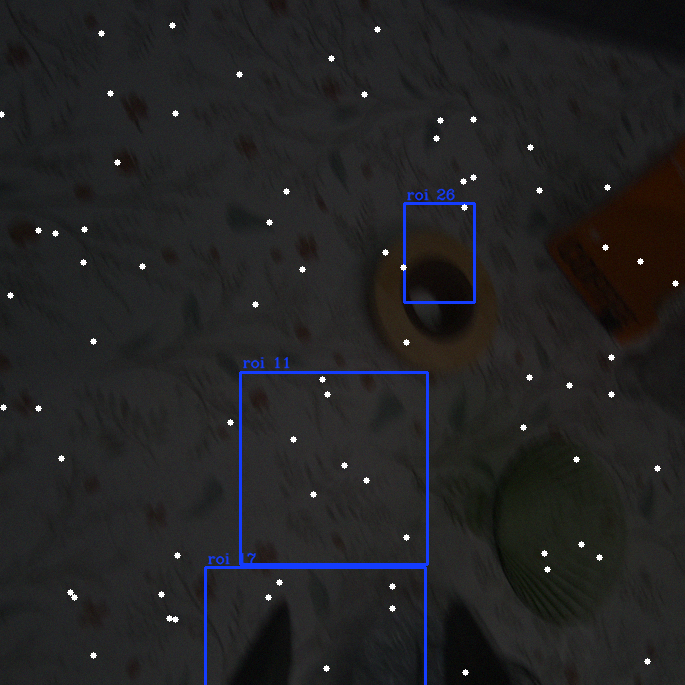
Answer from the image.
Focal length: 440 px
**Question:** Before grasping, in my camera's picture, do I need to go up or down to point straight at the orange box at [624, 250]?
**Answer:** Up from the camera's view.

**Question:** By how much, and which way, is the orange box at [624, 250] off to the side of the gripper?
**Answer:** I'd say 20.9 cm right.

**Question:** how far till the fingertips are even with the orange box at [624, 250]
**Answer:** Around 28.8 cm forward.

